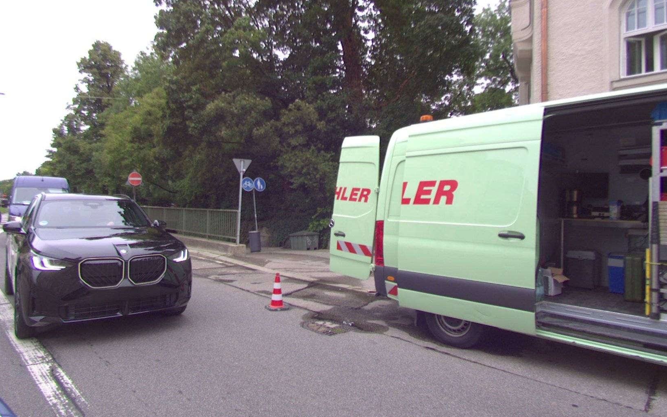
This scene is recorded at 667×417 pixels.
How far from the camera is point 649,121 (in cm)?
476

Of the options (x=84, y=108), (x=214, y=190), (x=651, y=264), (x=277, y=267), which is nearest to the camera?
(x=651, y=264)

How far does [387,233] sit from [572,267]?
6.53 feet

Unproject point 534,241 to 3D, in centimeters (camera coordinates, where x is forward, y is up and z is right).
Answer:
(389, -30, 185)

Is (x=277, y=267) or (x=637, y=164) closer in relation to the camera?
(x=637, y=164)

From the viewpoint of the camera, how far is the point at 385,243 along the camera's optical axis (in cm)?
527

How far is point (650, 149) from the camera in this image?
478 cm

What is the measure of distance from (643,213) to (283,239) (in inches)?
647

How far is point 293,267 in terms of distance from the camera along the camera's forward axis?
1085 cm

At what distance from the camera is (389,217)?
522cm

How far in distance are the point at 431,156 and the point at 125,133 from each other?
26.8 meters

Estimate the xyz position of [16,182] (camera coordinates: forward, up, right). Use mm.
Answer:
(14498, 938, -11877)

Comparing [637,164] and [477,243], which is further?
[637,164]

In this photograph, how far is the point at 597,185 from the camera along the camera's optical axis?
5169 mm

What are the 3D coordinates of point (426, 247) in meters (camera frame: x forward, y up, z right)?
(4.65, -0.43, 1.03)

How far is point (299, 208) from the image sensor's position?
19695 millimetres

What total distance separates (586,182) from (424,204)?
7.07 ft

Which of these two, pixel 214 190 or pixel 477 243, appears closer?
pixel 477 243

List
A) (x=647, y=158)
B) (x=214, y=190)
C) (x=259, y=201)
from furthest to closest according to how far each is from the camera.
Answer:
1. (x=214, y=190)
2. (x=259, y=201)
3. (x=647, y=158)

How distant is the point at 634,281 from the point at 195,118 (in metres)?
15.7

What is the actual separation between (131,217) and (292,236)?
13.6m

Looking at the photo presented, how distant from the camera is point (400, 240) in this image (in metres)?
5.08

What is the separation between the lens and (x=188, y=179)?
24124mm
